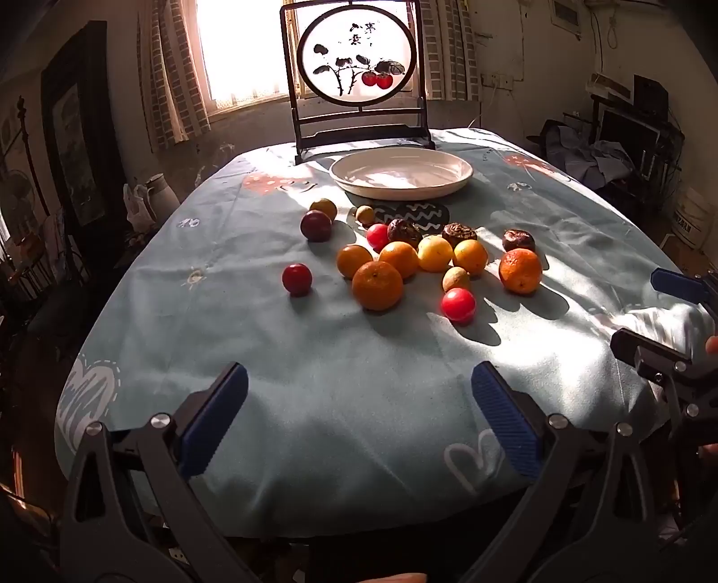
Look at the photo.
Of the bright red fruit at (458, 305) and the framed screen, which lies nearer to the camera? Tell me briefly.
The bright red fruit.

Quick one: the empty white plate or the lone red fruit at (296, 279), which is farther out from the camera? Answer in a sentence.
That would be the empty white plate.

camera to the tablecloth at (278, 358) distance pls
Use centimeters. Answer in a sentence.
Its depth is about 21.5 centimeters.

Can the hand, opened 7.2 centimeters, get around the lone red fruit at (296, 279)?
yes

